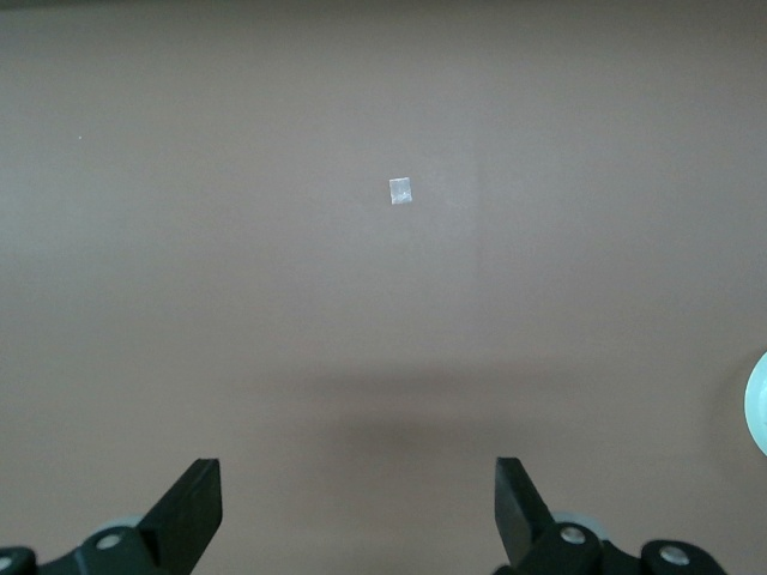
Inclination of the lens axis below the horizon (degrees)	84°
